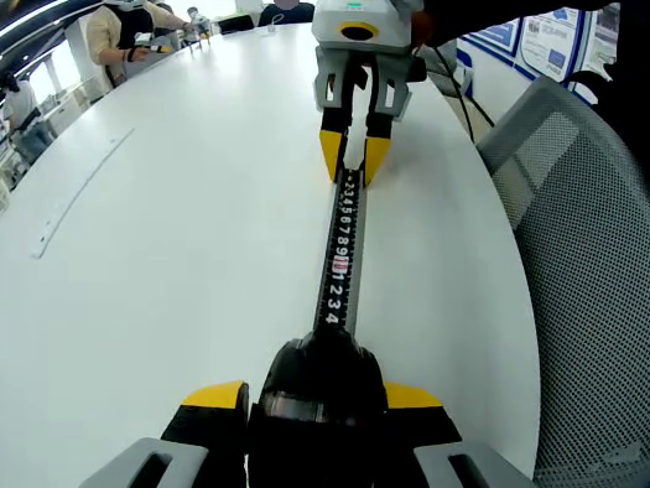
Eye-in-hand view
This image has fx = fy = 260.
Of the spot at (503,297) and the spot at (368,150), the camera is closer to the spot at (503,297).
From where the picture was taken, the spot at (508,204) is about 27 cm away.
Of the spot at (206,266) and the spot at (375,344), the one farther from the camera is the spot at (206,266).
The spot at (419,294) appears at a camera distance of 19 cm.
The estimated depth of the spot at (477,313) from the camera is 17 cm.
